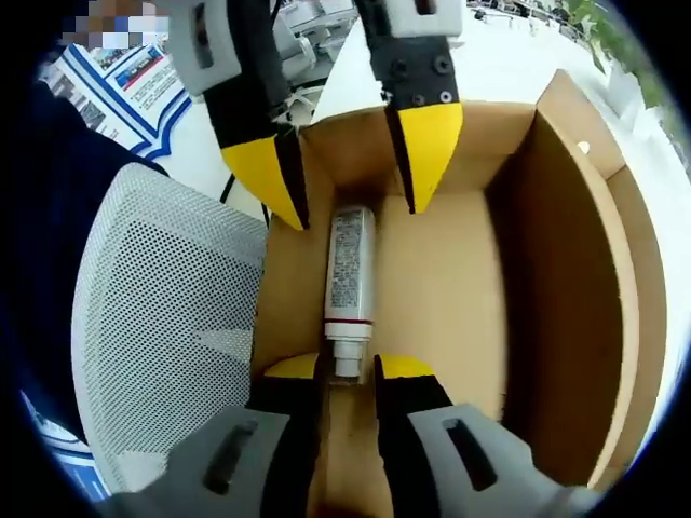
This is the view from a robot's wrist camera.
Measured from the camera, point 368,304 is 13.7 cm away.
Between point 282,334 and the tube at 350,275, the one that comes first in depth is point 282,334.
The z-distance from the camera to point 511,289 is 12.8 cm.
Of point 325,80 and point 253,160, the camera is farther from point 325,80.
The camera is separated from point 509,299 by 12.7 cm.
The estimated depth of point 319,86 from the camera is 159.6 cm.
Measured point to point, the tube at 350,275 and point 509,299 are 11.3 cm apart.
